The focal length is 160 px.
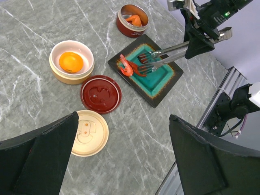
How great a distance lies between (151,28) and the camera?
0.65m

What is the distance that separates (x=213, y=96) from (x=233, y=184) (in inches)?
25.60

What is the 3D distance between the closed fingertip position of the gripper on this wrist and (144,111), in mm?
355

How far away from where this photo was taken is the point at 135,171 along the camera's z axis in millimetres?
425

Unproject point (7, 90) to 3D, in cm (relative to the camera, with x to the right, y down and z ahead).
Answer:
(-30.1, -2.1, 39.0)

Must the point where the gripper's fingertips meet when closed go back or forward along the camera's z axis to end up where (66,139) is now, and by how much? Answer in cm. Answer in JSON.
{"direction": "back", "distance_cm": 2.6}

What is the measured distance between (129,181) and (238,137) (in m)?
0.46

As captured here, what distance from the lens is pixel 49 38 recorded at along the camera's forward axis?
47.8 centimetres

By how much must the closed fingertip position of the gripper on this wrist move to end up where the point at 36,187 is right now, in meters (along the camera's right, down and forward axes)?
(-0.044, 0.030, -0.064)

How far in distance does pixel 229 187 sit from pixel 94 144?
375 mm

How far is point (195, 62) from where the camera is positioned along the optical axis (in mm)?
673

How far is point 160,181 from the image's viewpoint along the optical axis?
1.439ft

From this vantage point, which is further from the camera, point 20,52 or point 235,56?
point 235,56

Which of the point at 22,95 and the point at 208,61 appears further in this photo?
the point at 208,61

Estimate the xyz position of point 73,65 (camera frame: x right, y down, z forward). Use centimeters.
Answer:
(-15.2, -9.0, 42.8)

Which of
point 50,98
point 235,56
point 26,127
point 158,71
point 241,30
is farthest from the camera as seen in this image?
point 235,56

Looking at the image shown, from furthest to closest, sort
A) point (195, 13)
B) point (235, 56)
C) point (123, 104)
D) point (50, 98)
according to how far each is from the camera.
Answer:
point (235, 56), point (123, 104), point (50, 98), point (195, 13)

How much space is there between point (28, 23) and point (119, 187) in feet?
1.75

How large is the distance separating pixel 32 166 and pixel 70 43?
0.42 m

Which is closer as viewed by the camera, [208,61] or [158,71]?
[158,71]

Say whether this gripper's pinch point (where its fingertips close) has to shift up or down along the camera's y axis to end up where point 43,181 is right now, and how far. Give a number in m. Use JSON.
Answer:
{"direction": "down", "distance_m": 0.031}

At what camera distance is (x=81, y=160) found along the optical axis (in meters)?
0.39

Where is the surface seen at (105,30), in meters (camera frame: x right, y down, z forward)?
(-0.086, -0.240, 0.564)

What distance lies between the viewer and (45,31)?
0.48 metres

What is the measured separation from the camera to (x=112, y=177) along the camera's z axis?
0.40 m

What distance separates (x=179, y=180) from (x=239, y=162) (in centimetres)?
47.0

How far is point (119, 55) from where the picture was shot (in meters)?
0.52
